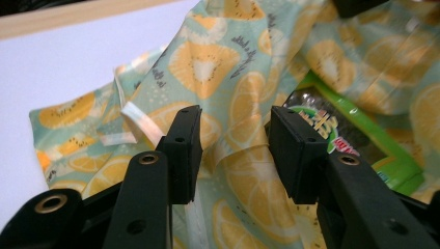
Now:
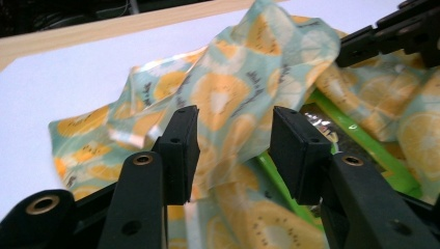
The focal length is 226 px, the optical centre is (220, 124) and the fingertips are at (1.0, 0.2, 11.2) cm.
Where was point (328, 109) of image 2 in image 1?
[327, 92]
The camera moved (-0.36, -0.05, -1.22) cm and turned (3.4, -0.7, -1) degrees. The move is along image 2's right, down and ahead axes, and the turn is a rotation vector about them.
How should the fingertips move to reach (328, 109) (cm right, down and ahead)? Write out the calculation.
In image 1: (327, 92)
Lens distortion: small
With the camera's turn undone = (327, 92) rotated by (-3.4, 0.7, 1) degrees = (330, 107)
Shift in x = 330 - 328 = 2 px, too small to triangulate
Depth ~ 22.3 cm
Right of the camera = (x - centre x) * depth / focal length = (328 - 220) * 22.3 / 226 = 10.7 cm
Down from the camera = (y - centre y) * depth / focal length = (109 - 124) * 22.3 / 226 = -1.5 cm
Offset = (right, down, depth) - fingertips = (10.7, -1.5, 22.3) - (1.0, 0.2, 11.2) = (9.7, -1.7, 11.1) cm
Would the fingertips close on that exact spot? no
